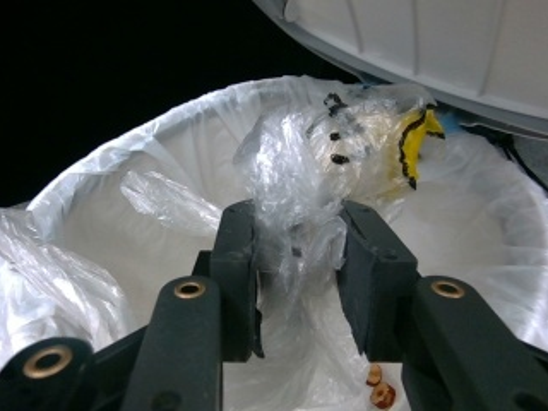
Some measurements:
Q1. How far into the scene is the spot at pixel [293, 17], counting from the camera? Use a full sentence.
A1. In this image, the depth of the spot at pixel [293, 17] is roughly 8.0 in.

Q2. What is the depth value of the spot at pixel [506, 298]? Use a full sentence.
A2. The spot at pixel [506, 298] appears at a camera distance of 5.6 in.

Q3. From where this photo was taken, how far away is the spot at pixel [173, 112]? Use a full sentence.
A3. The camera sees the spot at pixel [173, 112] at a depth of 7.8 in.

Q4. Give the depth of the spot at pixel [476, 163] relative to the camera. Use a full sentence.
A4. The camera sees the spot at pixel [476, 163] at a depth of 7.1 in.

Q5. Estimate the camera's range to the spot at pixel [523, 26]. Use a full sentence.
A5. From the lens, the spot at pixel [523, 26] is about 4.9 in away.

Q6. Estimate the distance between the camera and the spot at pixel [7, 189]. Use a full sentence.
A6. The spot at pixel [7, 189] is at a depth of 45.2 in.

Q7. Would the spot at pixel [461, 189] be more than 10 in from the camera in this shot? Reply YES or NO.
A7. NO.

